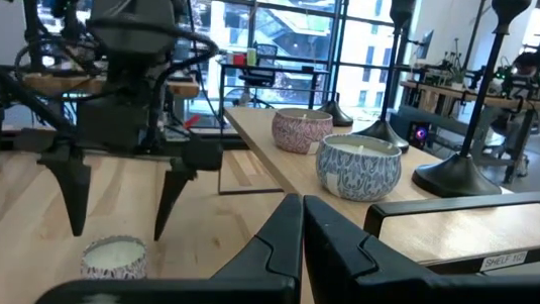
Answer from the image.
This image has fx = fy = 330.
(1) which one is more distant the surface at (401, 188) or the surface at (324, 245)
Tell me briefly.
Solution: The surface at (401, 188), I'd say.
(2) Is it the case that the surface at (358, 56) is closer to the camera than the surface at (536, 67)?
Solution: no
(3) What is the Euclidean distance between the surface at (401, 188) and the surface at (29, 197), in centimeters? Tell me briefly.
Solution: Best guess: 50.6cm.
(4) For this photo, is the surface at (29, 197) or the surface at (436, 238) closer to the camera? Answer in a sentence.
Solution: The surface at (436, 238) is closer.
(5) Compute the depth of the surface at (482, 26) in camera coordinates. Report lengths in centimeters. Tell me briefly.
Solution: 401.9cm, roughly.
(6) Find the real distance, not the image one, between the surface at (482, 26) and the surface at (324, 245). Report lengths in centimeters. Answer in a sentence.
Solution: That's roughly 500.4cm.
